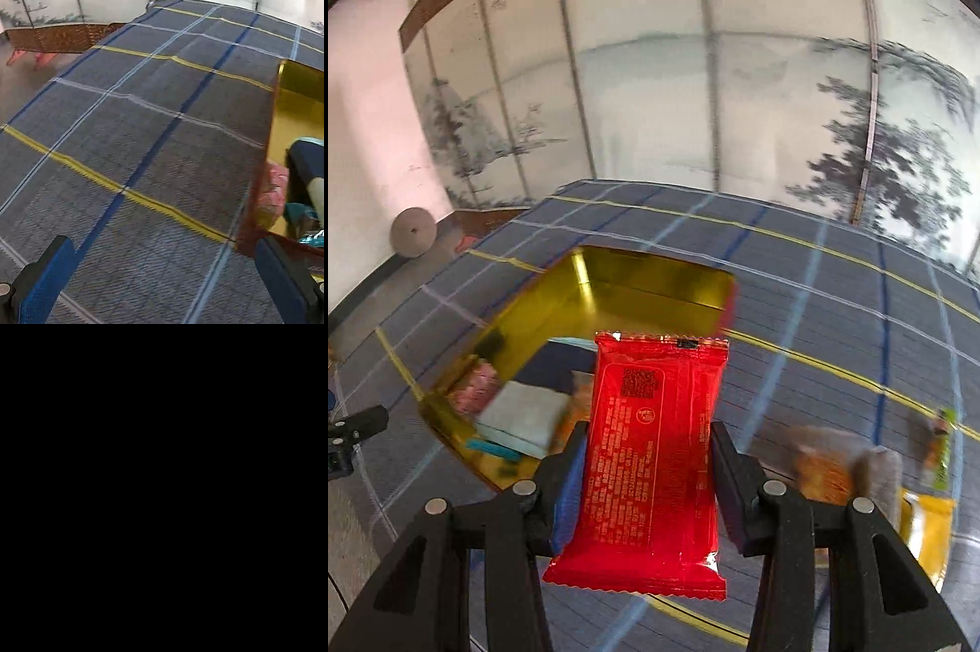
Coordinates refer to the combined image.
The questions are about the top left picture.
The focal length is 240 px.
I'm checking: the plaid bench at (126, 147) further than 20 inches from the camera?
no
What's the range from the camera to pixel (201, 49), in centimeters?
~36.5 centimeters
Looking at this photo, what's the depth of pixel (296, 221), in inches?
~6.9 inches
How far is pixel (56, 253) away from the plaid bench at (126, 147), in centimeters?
~16.7 centimeters
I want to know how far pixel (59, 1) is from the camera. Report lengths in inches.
~46.0 inches
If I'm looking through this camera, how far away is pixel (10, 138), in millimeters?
~268 millimeters
